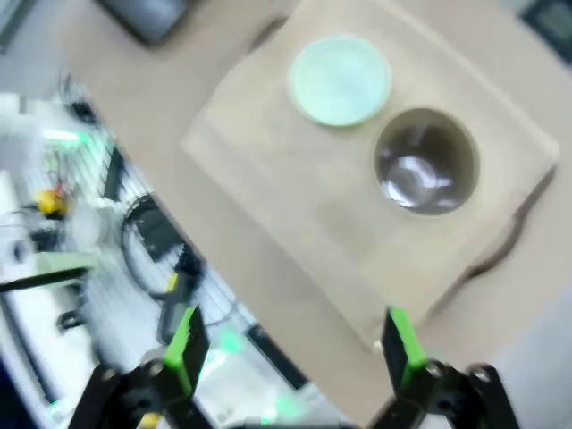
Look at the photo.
(1) Please estimate how far the spot at column 298, row 29 lies from the spot at column 231, row 378. Give it in m. Digits only.
Solution: 0.570
(2) Distance, the spot at column 123, row 366 to the spot at column 391, row 122? Give it in m. Digits only.
Solution: 0.824
(3) Depth of the spot at column 298, row 29 from the viewer? Give it in m. Digits only.
Solution: 0.387
(4) Camera-to-spot at column 123, row 366 range? Give it in m. Digits only.
Solution: 0.707
(5) How far is the spot at column 391, row 122 from where the picture was taken? Give it in m. Digits only.
Solution: 0.228
